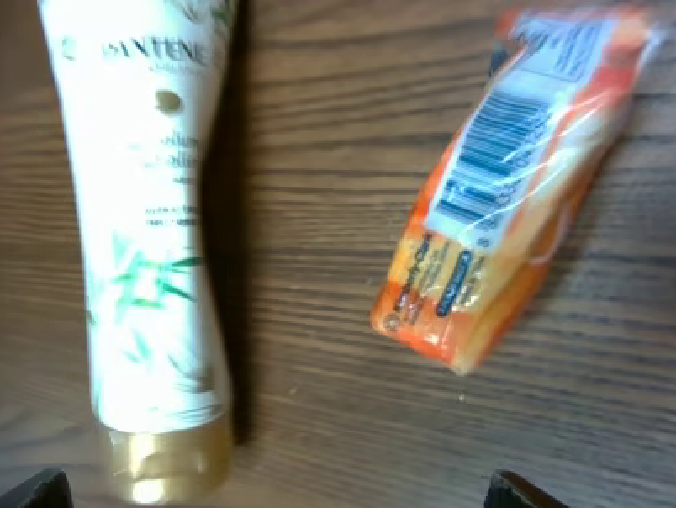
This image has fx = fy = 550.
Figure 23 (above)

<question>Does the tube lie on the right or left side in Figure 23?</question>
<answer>left</answer>
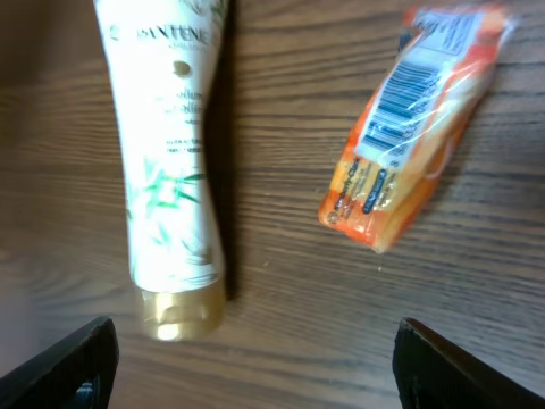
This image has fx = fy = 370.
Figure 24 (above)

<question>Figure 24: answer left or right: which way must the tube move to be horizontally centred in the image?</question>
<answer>right</answer>
